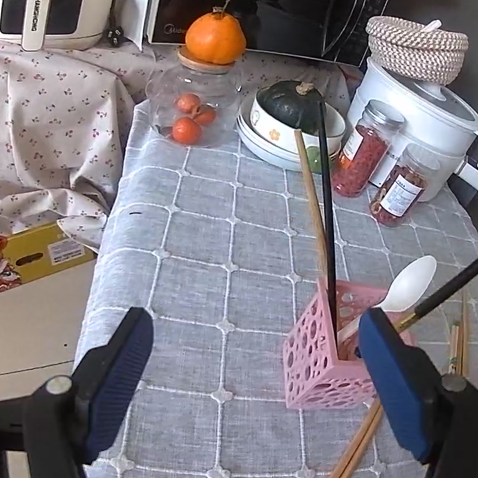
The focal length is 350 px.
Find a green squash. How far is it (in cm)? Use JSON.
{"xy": [293, 102], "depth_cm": 49.2}
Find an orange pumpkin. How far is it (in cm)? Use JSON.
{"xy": [214, 40], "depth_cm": 40.5}
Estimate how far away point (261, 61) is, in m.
0.612
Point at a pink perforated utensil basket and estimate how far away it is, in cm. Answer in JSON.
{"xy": [319, 379], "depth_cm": 23.1}
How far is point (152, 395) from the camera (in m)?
0.253
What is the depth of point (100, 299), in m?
0.313
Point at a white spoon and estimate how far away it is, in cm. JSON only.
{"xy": [414, 278], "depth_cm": 24.9}
